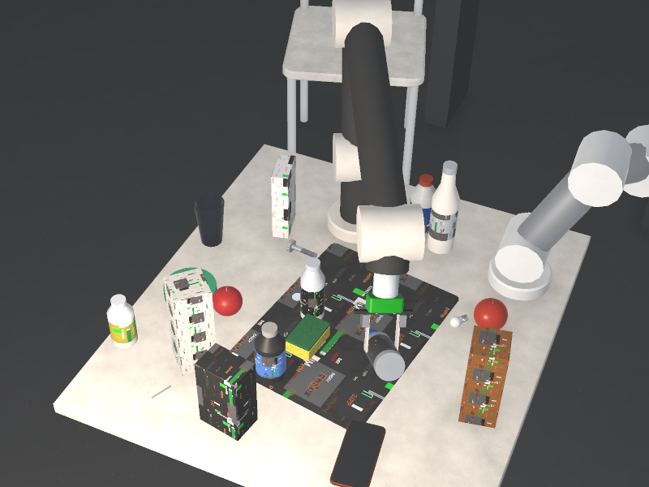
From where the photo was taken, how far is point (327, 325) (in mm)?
2066

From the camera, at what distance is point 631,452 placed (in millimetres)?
2636

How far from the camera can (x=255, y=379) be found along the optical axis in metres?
1.848

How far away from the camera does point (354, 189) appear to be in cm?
223.2

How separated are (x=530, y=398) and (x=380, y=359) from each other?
0.335m

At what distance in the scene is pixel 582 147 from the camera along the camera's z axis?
6.454 feet

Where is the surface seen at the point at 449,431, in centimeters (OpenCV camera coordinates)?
(23.7, 35.5, 191.7)

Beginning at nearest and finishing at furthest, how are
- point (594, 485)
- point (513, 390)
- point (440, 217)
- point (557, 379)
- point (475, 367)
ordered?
point (475, 367) < point (513, 390) < point (440, 217) < point (594, 485) < point (557, 379)

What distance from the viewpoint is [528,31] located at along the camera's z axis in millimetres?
4204

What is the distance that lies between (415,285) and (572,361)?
0.863 meters

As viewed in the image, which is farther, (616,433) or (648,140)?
(616,433)

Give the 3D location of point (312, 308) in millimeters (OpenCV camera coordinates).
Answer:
(-24, 135, 2093)

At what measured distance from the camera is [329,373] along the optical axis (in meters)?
2.017

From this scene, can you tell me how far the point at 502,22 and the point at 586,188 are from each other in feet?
8.107

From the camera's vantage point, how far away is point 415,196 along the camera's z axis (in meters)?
2.256

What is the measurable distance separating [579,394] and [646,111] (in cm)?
144.6

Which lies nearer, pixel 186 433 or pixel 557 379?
pixel 186 433
